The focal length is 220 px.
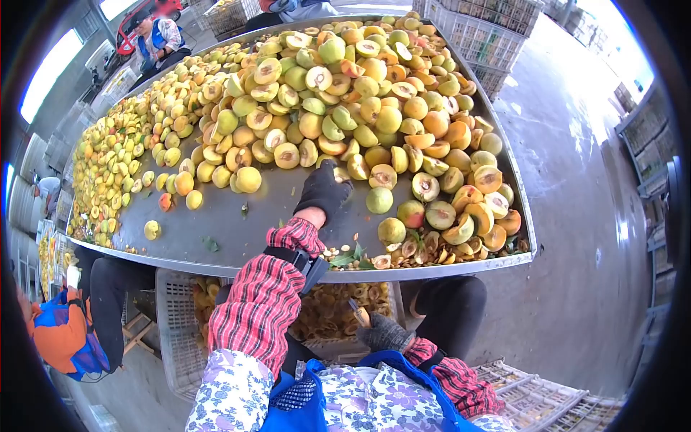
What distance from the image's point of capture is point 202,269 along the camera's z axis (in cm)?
40.4

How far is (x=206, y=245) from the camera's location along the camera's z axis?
0.463 m

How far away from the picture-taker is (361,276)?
1.260 feet

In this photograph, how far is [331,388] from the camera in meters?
0.224

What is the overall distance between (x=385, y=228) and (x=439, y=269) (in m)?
0.131

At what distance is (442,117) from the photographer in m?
0.462

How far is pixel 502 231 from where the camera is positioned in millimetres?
388

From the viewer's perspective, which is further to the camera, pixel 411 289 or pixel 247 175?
pixel 411 289

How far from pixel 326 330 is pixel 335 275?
324 mm

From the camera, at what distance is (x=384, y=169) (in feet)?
1.482

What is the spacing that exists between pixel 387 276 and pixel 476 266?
177 mm

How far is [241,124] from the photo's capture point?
20.19 inches

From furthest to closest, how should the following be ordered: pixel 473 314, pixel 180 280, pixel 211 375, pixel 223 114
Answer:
pixel 180 280 > pixel 223 114 > pixel 473 314 > pixel 211 375

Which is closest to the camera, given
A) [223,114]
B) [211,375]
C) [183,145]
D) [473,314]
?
[211,375]

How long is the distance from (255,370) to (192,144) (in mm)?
747

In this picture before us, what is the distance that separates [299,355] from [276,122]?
1.887 feet

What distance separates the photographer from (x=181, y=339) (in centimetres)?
58.8

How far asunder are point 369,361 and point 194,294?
797 mm

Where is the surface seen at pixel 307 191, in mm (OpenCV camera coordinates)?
(-65, -37, 384)

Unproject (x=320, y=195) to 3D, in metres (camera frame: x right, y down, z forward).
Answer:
(-0.041, -0.028, 0.366)

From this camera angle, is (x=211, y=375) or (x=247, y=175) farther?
(x=247, y=175)

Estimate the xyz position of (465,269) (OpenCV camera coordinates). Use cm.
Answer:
(22.7, 10.7, 36.5)

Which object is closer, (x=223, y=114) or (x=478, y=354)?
(x=223, y=114)
